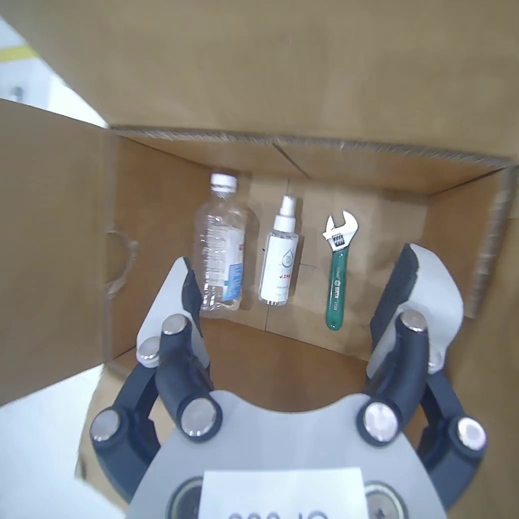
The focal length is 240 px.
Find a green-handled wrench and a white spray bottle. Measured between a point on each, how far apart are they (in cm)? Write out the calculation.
Green-handled wrench: at (337, 270), depth ≈ 30.2 cm
White spray bottle: at (281, 254), depth ≈ 29.5 cm
Difference in the image plane ≈ 7.2 cm
Depth difference = 30.2 - 29.5 = 0.7 cm
Total distance = √(difference in the image plane² + depth difference²) = √(7.2² + 0.7²) = 7.2 cm
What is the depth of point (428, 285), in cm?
9.0
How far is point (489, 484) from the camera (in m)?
0.120
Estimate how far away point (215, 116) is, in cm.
15.5
